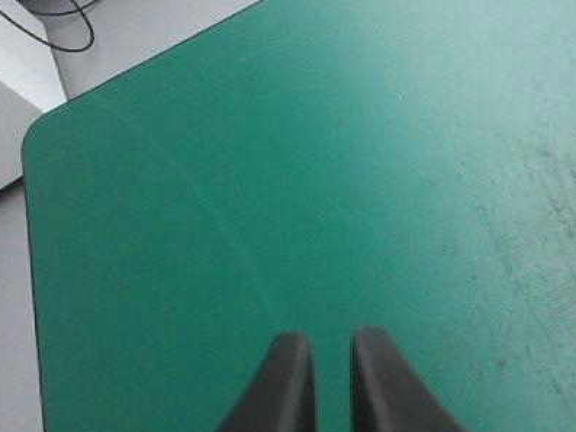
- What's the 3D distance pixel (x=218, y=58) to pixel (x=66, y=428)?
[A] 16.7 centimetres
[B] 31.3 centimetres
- [B] 31.3 centimetres
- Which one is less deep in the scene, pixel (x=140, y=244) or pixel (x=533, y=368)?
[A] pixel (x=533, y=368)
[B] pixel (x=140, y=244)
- [A] pixel (x=533, y=368)
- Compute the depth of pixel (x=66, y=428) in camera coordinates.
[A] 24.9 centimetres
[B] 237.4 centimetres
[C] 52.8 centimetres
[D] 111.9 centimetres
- [C] 52.8 centimetres
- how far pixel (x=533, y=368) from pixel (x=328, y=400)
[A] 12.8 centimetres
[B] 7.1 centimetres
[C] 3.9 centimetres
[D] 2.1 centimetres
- [A] 12.8 centimetres
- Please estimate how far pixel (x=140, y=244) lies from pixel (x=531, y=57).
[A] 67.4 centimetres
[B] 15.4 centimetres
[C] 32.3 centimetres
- [C] 32.3 centimetres
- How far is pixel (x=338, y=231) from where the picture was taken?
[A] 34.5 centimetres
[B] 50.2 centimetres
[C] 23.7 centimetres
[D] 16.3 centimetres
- [B] 50.2 centimetres
